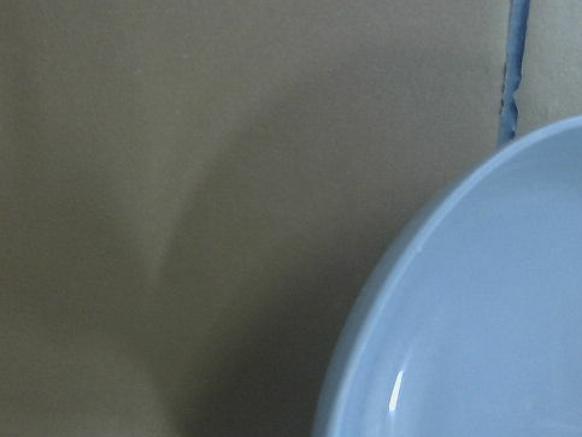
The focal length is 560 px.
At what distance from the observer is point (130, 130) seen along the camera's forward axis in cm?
14.9

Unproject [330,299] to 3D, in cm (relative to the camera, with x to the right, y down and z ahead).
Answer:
(1.3, 2.7, 19.0)

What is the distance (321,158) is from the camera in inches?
7.06

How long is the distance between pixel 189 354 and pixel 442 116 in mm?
119

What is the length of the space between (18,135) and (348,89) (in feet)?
0.325

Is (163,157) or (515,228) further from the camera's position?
(515,228)

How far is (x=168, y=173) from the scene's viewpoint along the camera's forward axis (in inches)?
6.13

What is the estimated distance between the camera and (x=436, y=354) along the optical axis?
19.7cm

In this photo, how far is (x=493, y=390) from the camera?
20.8 centimetres

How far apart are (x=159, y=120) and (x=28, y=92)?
1.33 inches

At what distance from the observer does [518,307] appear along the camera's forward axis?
0.209 metres

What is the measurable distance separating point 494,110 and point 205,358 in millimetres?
139

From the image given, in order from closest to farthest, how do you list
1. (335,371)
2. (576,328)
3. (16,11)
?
(16,11) < (335,371) < (576,328)

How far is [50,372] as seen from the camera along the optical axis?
149 mm

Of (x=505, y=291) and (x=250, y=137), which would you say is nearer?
(x=250, y=137)

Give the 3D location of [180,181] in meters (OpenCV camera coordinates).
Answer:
(-0.031, -0.011, 0.158)

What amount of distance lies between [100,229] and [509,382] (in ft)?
0.510

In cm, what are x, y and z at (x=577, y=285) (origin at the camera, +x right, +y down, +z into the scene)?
(10.9, 2.6, 21.9)

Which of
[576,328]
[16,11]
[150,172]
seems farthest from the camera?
[576,328]

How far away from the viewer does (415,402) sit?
0.195 m

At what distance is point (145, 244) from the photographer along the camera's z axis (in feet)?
0.512

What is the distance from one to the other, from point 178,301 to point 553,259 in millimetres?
139

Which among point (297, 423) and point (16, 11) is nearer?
point (16, 11)
